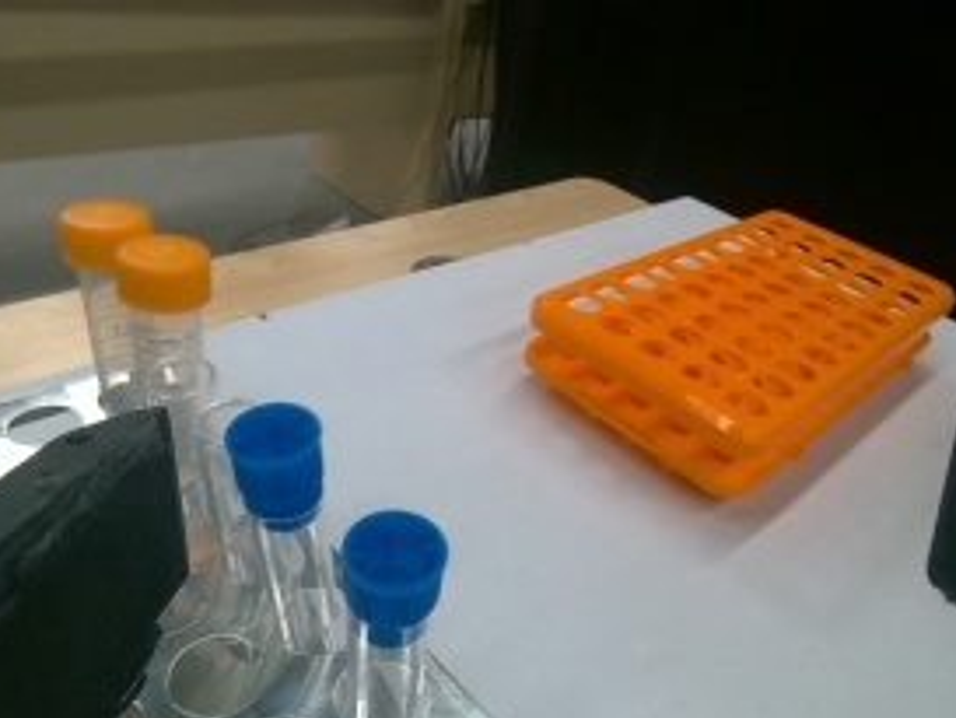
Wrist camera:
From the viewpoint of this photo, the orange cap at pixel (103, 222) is 0.180 metres away.
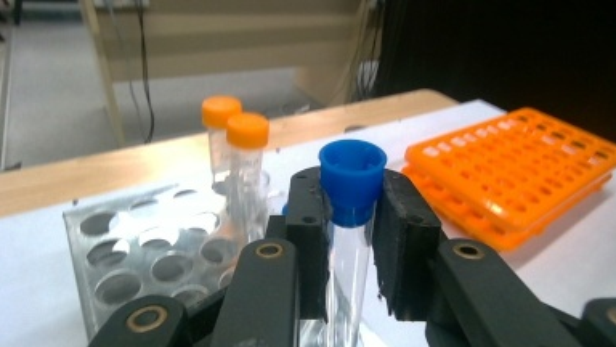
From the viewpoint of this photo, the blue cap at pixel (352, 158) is 0.113 metres away.
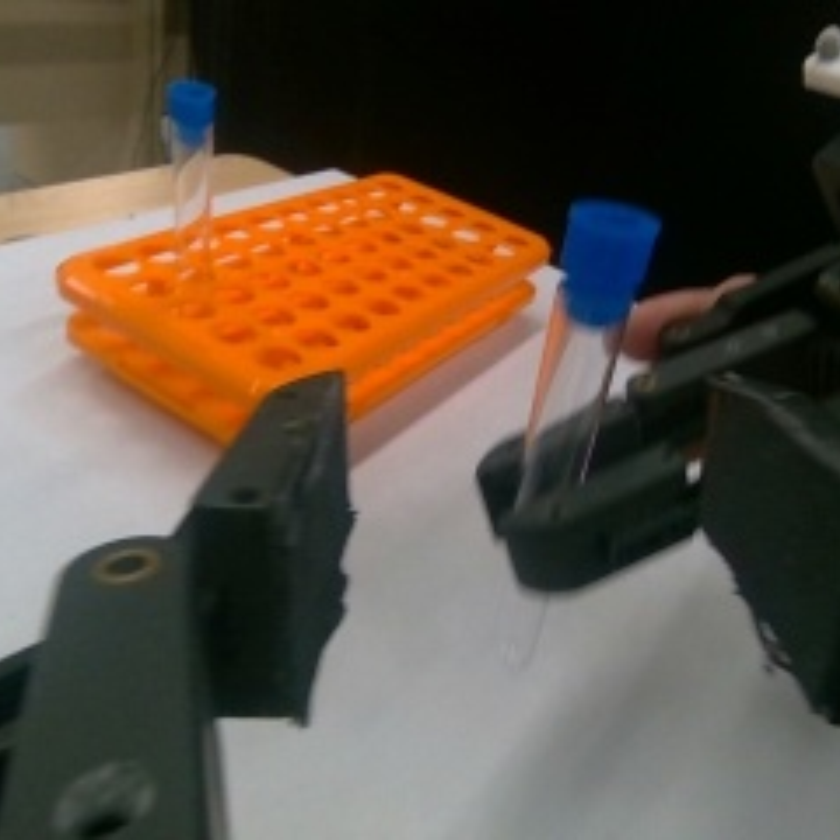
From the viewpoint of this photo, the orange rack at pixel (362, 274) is 0.363 metres away.
